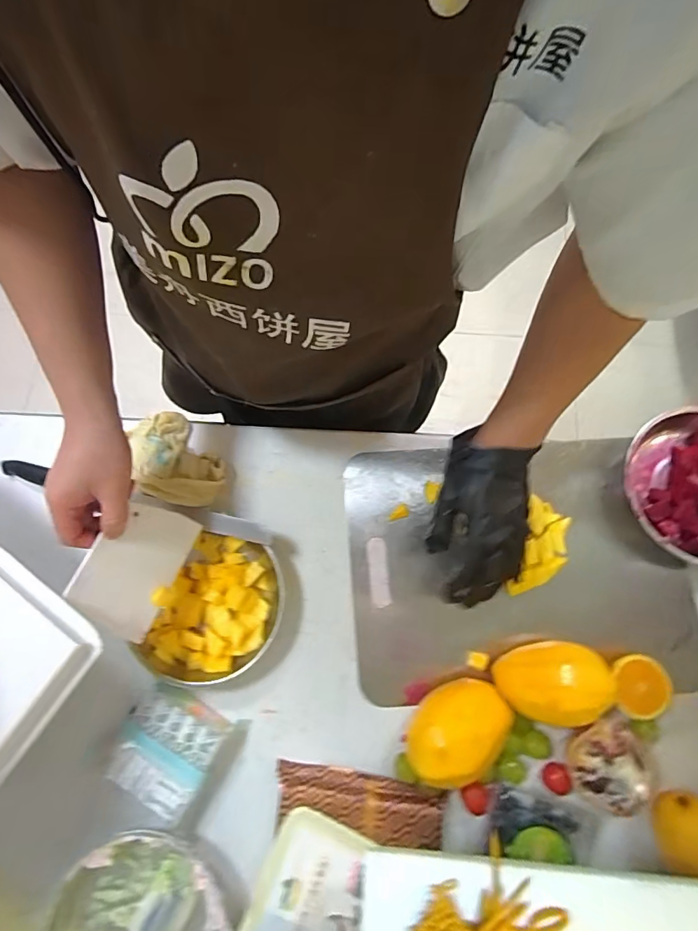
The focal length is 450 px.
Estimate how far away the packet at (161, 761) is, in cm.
48.4
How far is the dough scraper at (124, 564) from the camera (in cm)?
46.1
